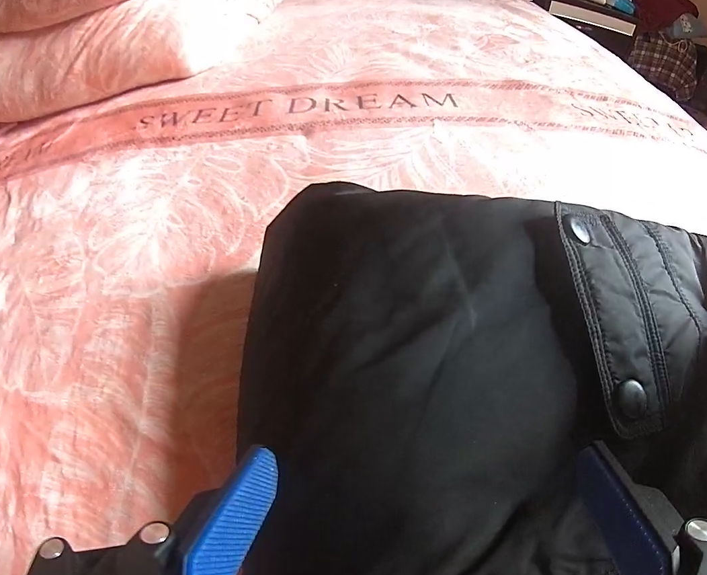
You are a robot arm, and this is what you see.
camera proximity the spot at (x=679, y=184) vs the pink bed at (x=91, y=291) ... pink bed at (x=91, y=291)
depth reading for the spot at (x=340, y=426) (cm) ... 14.6
